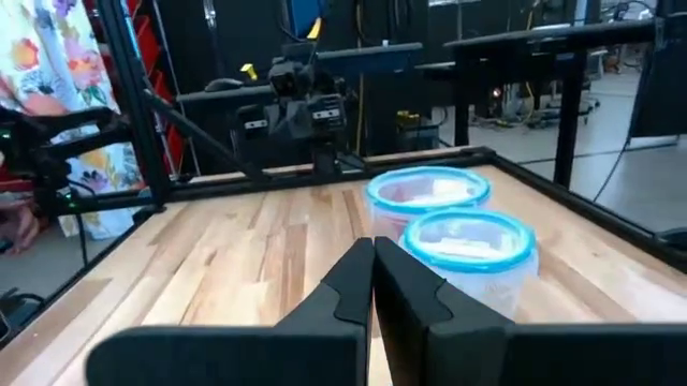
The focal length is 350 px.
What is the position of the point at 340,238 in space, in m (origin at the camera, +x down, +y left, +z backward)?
(0.064, -0.001, -0.518)

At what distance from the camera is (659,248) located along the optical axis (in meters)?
0.40

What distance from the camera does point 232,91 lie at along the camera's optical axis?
119.4cm

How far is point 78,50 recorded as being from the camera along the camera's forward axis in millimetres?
2306

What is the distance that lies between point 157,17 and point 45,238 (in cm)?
188.6

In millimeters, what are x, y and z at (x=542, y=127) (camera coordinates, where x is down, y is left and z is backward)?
(-818, -2429, -4151)

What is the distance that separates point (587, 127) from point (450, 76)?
3.37 m

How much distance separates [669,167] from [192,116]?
3.54 m

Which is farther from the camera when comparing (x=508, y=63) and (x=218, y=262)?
(x=508, y=63)

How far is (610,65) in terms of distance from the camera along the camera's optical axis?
4.89 meters

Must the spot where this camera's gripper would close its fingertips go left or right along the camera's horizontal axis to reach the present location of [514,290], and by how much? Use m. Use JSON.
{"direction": "right", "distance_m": 0.121}

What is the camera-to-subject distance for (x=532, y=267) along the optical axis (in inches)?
10.31

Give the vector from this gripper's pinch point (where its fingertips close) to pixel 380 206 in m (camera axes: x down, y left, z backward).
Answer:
(-0.005, -0.038, -0.312)

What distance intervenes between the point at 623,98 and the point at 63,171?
612.6 centimetres

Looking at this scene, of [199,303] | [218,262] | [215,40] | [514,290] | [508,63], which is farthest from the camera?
[215,40]

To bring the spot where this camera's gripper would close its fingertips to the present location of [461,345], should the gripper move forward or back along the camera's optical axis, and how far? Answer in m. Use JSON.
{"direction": "back", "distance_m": 0.062}

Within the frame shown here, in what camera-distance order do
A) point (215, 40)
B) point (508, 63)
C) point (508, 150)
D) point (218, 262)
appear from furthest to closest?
point (508, 150), point (215, 40), point (508, 63), point (218, 262)

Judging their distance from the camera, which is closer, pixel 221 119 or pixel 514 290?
pixel 514 290

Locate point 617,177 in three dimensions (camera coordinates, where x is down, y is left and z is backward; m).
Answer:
(-0.140, -2.189, -2.719)

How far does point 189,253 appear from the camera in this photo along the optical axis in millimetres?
524

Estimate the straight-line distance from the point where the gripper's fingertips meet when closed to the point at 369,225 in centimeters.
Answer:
44.1

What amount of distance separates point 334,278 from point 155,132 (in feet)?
2.60

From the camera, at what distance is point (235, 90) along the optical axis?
1200 millimetres

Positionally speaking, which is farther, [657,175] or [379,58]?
[657,175]

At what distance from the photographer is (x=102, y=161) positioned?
97.47 inches

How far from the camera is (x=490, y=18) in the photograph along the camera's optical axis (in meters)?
3.72

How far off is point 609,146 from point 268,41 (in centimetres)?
320.6
